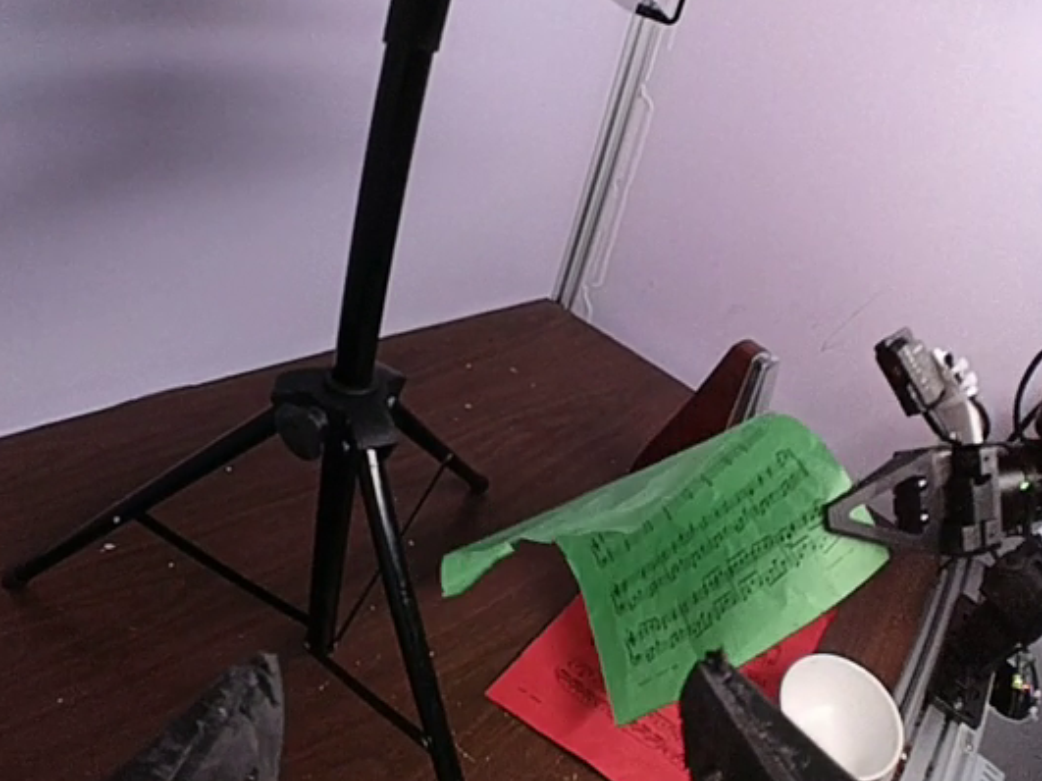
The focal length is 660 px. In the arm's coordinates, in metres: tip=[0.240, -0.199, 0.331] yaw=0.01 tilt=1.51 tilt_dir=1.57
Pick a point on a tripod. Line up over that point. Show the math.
Tripod: at (342, 413)
Going straight down, the gripper lands: below the image
Offset right in the image ≈ -0.047 m
Offset up in the image ≈ 0.185 m
Image right, in the arm's axes = (cos(yaw), sin(yaw)) = (cos(0.01), sin(0.01)) = (1.000, 0.010)
Image up, in the arm's axes = (-sin(yaw), cos(yaw)) = (-0.010, 1.000)
Move = offset right * image right + offset up * image up = -0.047 * (1.000, 0.010) + 0.185 * (-0.010, 1.000) = (-0.049, 0.185) m
New position = tip + move = (0.240, -0.199) + (-0.049, 0.185) = (0.191, -0.014) m
Length of the move = sqrt((-0.049)^2 + 0.185^2) = 0.191 m
Lined up before the move (within 0.02 m)? 0.191 >= 0.02, so no
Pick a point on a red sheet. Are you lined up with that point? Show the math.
Red sheet: at (550, 687)
Going straight down, the gripper lands: below the image
Offset right in the image ≈ 0.117 m
Offset up in the image ≈ 0.217 m
Image right, in the arm's axes = (cos(yaw), sin(yaw)) = (cos(0.01), sin(0.01)) = (1.000, 0.010)
Image up, in the arm's axes = (-sin(yaw), cos(yaw)) = (-0.010, 1.000)
Move = offset right * image right + offset up * image up = 0.117 * (1.000, 0.010) + 0.217 * (-0.010, 1.000) = (0.115, 0.218) m
New position = tip + move = (0.240, -0.199) + (0.115, 0.218) = (0.355, 0.019) m
Length of the move = sqrt(0.115^2 + 0.218^2) = 0.246 m
Lined up (within 0.02 m)? 0.246 >= 0.02, so no
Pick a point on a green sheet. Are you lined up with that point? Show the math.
Green sheet: at (703, 554)
Going straight down, the gripper lands: below the image
Offset right in the image ≈ 0.164 m
Offset up in the image ≈ 0.206 m
Image right, in the arm's axes = (cos(yaw), sin(yaw)) = (cos(0.01), sin(0.01)) = (1.000, 0.010)
Image up, in the arm's axes = (-sin(yaw), cos(yaw)) = (-0.010, 1.000)
Move = offset right * image right + offset up * image up = 0.164 * (1.000, 0.010) + 0.206 * (-0.010, 1.000) = (0.162, 0.208) m
New position = tip + move = (0.240, -0.199) + (0.162, 0.208) = (0.402, 0.009) m
Length of the move = sqrt(0.162^2 + 0.208^2) = 0.264 m
Lined up (within 0.02 m)? 0.264 >= 0.02, so no
